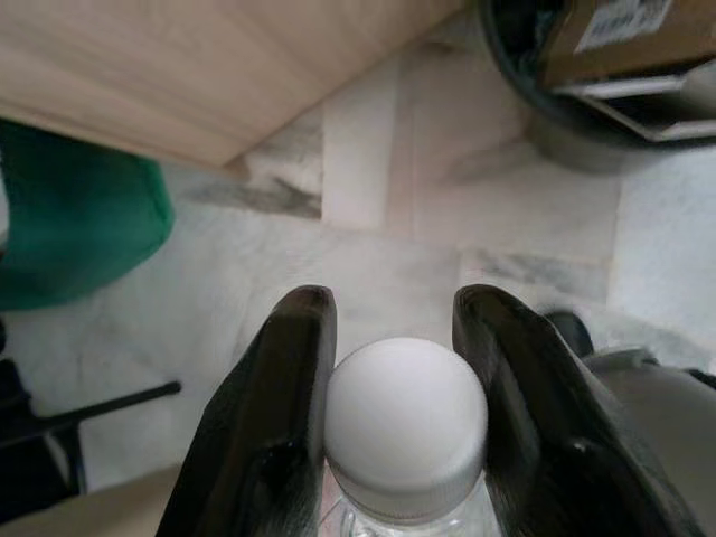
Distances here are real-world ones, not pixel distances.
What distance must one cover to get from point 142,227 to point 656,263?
0.826m

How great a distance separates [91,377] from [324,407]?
1049 mm

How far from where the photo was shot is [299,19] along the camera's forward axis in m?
0.507

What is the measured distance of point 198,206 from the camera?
841 millimetres

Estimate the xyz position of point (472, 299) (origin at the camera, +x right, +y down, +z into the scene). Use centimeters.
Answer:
(2.1, 0.7, 8.8)

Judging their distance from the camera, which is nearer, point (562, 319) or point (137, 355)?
point (562, 319)

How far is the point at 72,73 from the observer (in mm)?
423

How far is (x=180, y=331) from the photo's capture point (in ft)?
2.823

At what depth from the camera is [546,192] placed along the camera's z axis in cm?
62.1

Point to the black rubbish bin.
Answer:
(559, 112)

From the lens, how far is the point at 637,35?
1.266ft

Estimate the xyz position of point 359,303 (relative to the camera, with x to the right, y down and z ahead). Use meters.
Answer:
(-0.004, 0.063, 0.722)

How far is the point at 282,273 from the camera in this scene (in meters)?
0.775

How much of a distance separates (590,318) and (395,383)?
1.996 feet

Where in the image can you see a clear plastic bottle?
(405,430)

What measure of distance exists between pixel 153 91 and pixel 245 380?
20.88 inches

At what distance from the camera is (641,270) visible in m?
0.581

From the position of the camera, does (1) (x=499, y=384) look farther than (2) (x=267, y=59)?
No

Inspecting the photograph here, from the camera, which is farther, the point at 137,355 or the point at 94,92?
the point at 137,355
